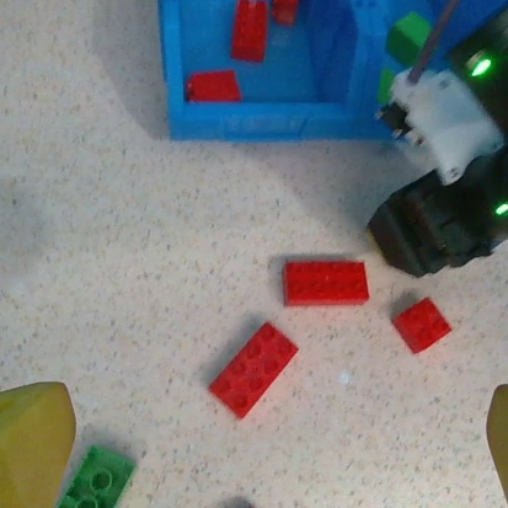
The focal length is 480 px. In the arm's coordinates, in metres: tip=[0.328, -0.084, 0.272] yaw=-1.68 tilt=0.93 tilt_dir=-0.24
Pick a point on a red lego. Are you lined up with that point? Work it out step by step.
Red lego: at (260, 363)
Where the gripper would land if lowered vertically: (213, 448)
Offset right in the picture ≈ 0.028 m
Offset up in the picture ≈ 0.055 m
Picture right, in the arm's axes = (cos(yaw), sin(yaw)) = (cos(-1.68), sin(-1.68)) = (-0.109, -0.994)
Picture up, in the arm's axes = (-sin(yaw), cos(yaw)) = (0.994, -0.109)
Move = offset right × picture right + offset up × picture up = 0.028 × (-0.109, -0.994) + 0.055 × (0.994, -0.109) = (0.052, -0.034) m
Goal = tip + move = (0.328, -0.084) + (0.052, -0.034) = (0.380, -0.118) m
Distance to move = √(0.052² + (-0.034)²) = 0.062 m
Lined up (within 0.02 m)? 0.062 ≥ 0.02, so no
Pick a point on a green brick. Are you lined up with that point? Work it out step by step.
Green brick: at (87, 506)
Where the gripper would land if lowered vertically: (213, 448)
Offset right in the picture ≈ -0.075 m
Offset up in the picture ≈ -0.033 m
Picture right, in the arm's axes = (cos(yaw), sin(yaw)) = (cos(-1.68), sin(-1.68)) = (-0.109, -0.994)
Picture up, in the arm's axes = (-sin(yaw), cos(yaw)) = (0.994, -0.109)
Move = offset right × picture right + offset up × picture up = -0.075 × (-0.109, -0.994) + (-0.033) × (0.994, -0.109) = (-0.025, 0.078) m
Goal = tip + move = (0.328, -0.084) + (-0.025, 0.078) = (0.303, -0.006) m
Distance to move = √((-0.025)² + 0.078²) = 0.082 m
Lined up (within 0.02 m)? 0.082 ≥ 0.02, so no
